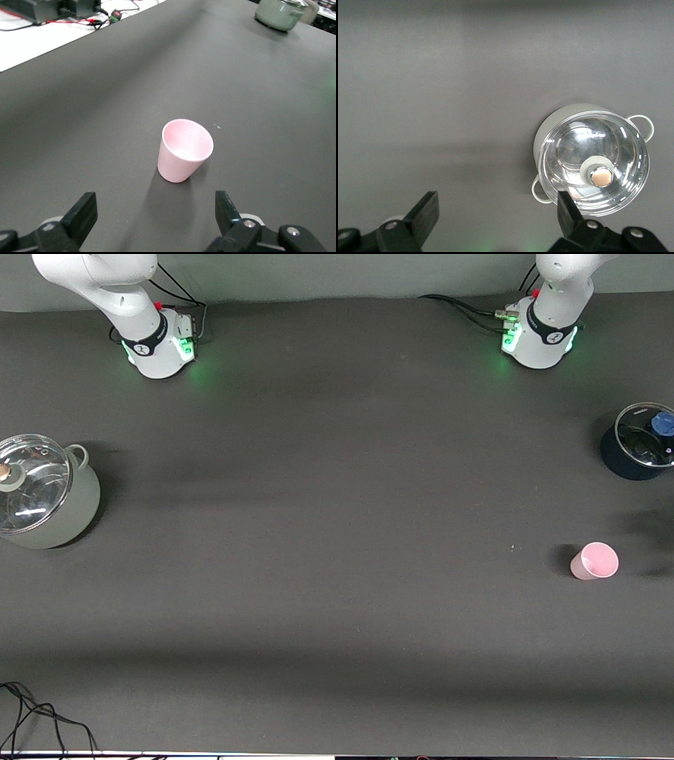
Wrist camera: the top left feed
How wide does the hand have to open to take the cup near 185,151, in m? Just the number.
0.071
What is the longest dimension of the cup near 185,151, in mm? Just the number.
99
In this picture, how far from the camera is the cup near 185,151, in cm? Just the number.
32.8
